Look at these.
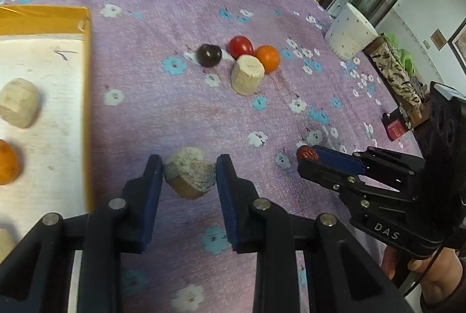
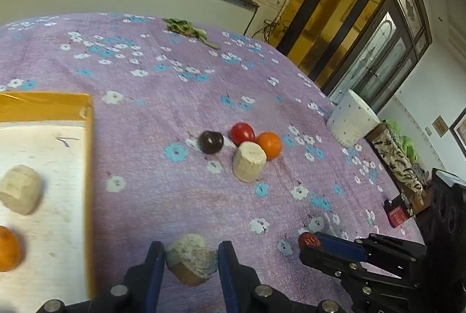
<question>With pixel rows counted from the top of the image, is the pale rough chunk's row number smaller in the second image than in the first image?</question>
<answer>no</answer>
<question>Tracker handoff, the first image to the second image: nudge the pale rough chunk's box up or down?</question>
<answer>down</answer>
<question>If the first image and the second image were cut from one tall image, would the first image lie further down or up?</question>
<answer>down</answer>
